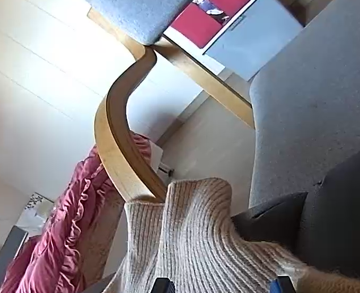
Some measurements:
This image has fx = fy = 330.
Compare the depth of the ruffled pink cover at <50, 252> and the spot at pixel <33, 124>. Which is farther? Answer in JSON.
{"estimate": "spot at pixel <33, 124>"}
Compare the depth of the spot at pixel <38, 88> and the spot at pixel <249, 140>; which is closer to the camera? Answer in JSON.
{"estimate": "spot at pixel <249, 140>"}
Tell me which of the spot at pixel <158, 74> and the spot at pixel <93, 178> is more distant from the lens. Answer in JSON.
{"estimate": "spot at pixel <158, 74>"}
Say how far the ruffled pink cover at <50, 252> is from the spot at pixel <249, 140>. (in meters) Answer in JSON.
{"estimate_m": 1.11}
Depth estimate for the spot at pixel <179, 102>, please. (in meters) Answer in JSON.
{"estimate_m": 2.78}
